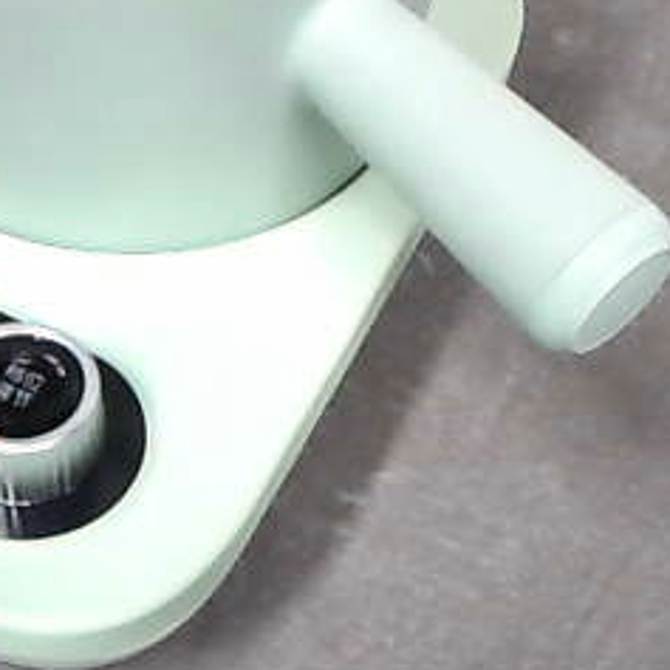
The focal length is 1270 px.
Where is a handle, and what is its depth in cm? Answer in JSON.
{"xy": [558, 236], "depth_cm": 22.8}
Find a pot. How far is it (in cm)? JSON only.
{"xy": [122, 74], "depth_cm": 25.7}
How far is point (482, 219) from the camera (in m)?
0.24
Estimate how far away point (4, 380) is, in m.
0.26
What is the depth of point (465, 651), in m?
0.32
